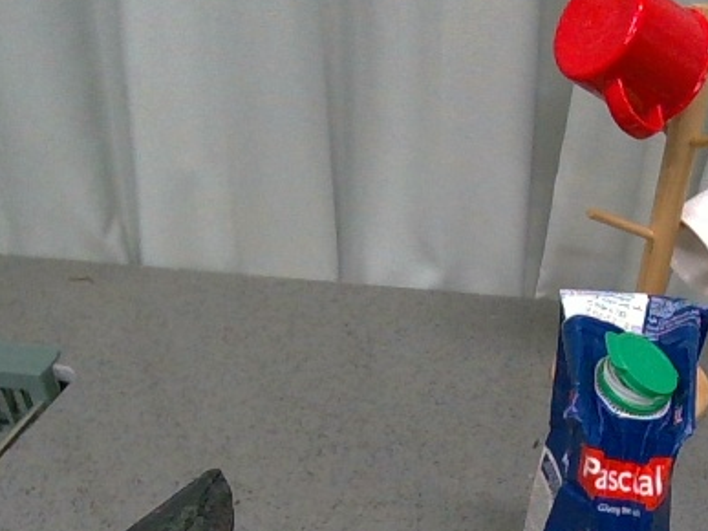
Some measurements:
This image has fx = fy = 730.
Is the cup at (641, 50) positioned less than 88 centimetres from the arm's fingertips?
yes
